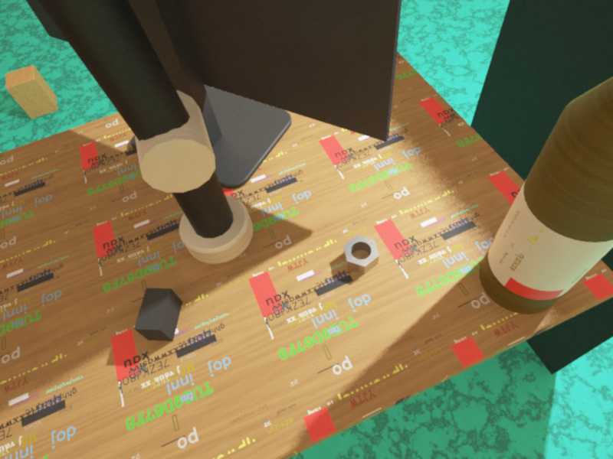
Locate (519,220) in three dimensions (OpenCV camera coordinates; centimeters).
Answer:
(19.1, -0.8, 37.4)

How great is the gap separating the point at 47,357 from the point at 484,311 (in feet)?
1.66

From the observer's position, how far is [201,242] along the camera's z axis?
0.51 metres

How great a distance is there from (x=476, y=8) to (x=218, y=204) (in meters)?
2.52

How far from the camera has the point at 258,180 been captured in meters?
0.61

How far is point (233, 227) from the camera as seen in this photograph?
20.53 inches

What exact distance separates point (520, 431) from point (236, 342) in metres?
1.13

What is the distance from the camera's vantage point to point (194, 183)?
16.37 inches

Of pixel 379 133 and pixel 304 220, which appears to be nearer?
pixel 379 133

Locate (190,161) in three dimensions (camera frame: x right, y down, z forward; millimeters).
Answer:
(-109, -64, 391)

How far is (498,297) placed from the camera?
46.3 cm

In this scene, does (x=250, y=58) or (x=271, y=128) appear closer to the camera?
(x=250, y=58)

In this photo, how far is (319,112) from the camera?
49.9cm

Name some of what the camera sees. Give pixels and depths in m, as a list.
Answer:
- block [158,314]: 0.463 m
- monitor [272,67]: 0.480 m
- nut [361,245]: 0.518 m

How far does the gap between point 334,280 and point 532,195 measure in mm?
239

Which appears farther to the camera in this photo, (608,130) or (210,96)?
(210,96)

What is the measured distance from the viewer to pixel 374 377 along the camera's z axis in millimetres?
442

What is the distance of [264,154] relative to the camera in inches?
24.40
